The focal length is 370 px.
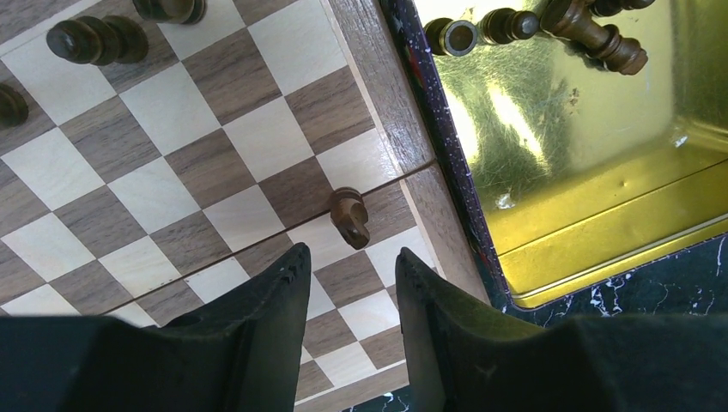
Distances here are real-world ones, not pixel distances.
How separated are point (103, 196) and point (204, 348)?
0.160 meters

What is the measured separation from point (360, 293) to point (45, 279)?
162 mm

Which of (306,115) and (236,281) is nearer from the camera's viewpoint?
(306,115)

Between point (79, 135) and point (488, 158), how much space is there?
19.7cm

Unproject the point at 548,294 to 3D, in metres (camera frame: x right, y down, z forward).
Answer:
(0.098, 0.044, 0.190)

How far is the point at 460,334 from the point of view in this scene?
62mm

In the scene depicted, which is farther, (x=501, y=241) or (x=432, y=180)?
(x=501, y=241)

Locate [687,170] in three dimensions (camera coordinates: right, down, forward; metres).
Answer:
(0.197, -0.023, 0.218)

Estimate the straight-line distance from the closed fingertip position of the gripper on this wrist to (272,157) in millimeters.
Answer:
59

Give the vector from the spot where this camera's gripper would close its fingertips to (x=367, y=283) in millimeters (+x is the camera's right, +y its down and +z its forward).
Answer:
(8, 24, 59)

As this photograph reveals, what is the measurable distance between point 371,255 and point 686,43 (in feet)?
0.636

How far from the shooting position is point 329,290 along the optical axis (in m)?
0.207

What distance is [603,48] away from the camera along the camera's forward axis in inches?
6.70

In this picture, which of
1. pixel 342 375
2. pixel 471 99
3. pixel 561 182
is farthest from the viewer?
pixel 342 375

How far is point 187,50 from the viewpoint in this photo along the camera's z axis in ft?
0.486

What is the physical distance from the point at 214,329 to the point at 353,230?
0.302 feet

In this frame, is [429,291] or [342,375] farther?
[342,375]

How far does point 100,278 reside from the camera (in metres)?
0.190

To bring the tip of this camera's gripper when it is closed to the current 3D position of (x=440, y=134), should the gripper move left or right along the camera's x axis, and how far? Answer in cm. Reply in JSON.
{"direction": "right", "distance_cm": 3.8}

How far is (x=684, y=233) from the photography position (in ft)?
0.617

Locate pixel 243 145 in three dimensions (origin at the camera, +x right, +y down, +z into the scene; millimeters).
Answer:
(-51, -29, 167)

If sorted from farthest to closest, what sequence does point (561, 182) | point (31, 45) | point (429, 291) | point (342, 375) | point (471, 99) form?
point (342, 375) → point (561, 182) → point (471, 99) → point (31, 45) → point (429, 291)

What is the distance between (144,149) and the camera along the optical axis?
0.164m

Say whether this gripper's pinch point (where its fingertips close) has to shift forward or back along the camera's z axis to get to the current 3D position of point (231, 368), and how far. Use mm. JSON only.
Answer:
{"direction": "back", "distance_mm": 93}

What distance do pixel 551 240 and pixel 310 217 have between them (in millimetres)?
149

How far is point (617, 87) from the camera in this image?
193mm

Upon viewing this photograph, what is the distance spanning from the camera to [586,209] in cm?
22.4
